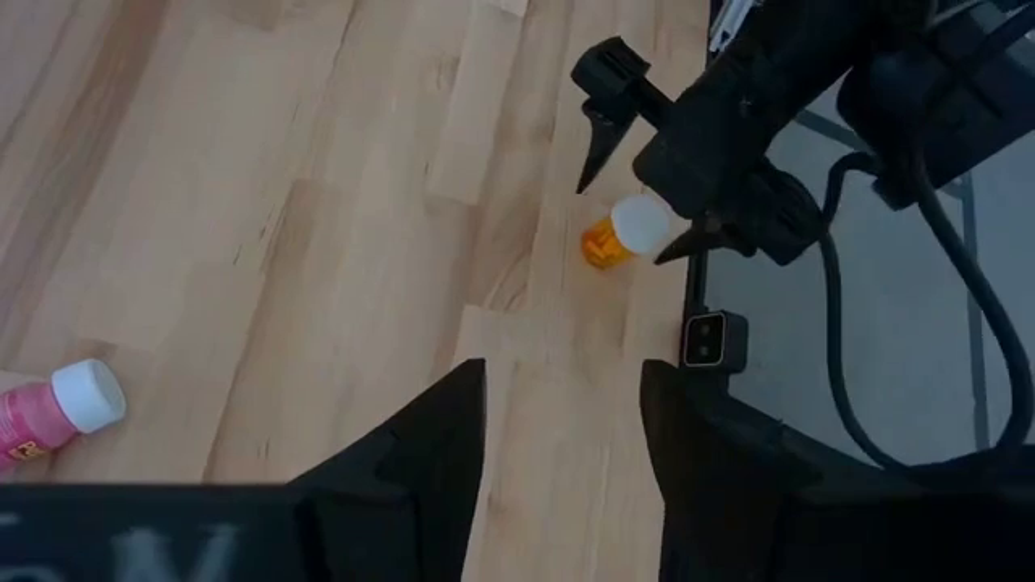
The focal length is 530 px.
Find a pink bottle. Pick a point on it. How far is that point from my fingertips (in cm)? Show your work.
Where the fingertips would meet: pixel (569, 387), depth ≈ 11.0 cm
Pink bottle: pixel (67, 406), depth ≈ 27.6 cm
Forward = object depth - fingertip depth = 27.6 - 11.0 = 16.6 cm
Right of the fingertips ≈ -25.2 cm
Down from the fingertips ≈ 4.0 cm
Total distance = √(forward² + right² + down²) = √(16.6² + (-25.2)² + 4.0²) = 30.4 cm
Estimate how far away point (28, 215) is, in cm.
31.6
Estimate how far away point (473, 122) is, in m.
0.43
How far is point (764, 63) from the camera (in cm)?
27.2
